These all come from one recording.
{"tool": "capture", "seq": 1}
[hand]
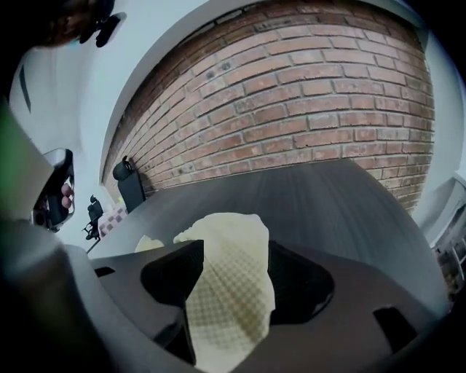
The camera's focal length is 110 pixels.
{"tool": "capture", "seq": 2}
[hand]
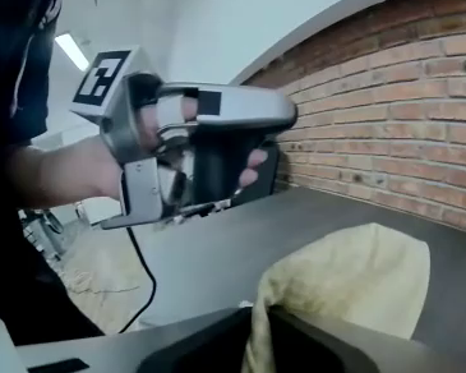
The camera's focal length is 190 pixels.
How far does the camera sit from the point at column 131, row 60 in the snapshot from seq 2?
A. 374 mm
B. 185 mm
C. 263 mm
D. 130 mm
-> D.
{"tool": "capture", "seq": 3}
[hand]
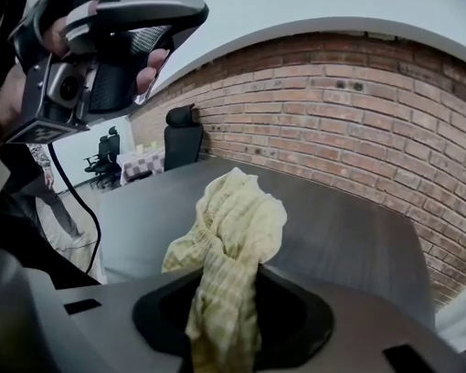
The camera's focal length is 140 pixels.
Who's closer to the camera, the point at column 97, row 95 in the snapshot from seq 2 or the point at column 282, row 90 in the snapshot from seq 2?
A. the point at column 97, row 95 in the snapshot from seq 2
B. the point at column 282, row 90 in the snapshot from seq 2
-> A.
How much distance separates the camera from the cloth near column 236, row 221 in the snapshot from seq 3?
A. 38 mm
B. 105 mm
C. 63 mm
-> B.
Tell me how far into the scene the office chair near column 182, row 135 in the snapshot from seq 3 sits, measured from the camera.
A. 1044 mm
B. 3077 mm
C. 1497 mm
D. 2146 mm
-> A.
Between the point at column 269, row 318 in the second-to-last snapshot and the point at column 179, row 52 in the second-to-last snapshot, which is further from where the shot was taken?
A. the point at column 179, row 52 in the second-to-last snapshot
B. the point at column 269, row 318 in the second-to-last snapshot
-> A.
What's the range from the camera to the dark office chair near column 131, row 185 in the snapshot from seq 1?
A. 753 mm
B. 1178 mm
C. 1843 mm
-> A.
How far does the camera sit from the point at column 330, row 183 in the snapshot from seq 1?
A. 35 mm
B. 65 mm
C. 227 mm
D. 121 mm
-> C.
